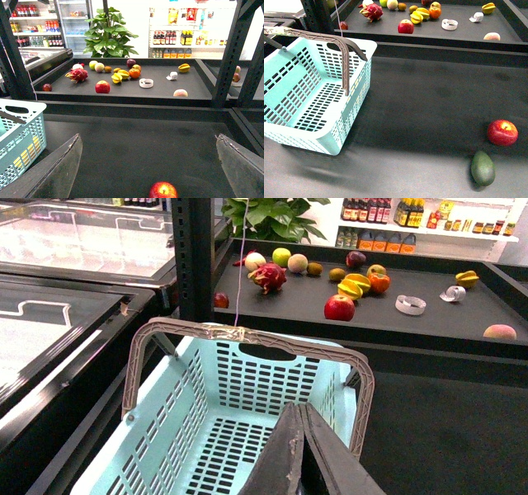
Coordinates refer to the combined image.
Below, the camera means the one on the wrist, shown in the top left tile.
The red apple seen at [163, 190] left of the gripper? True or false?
False
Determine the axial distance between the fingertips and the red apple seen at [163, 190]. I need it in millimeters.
186 millimeters
